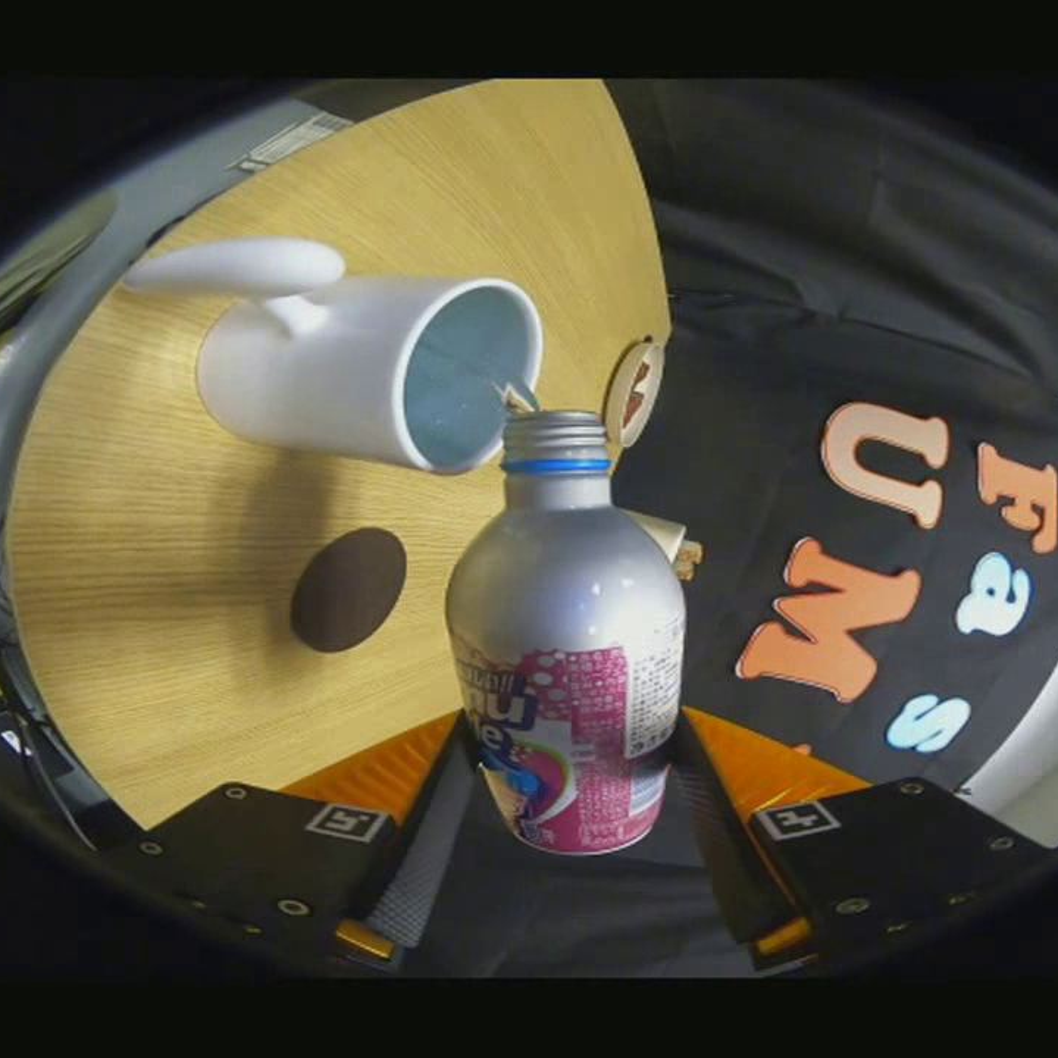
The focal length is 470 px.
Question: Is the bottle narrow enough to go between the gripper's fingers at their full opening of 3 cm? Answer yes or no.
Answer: No.

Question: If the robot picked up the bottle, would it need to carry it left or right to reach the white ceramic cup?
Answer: Left.

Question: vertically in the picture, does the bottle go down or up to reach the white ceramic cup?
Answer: Up.

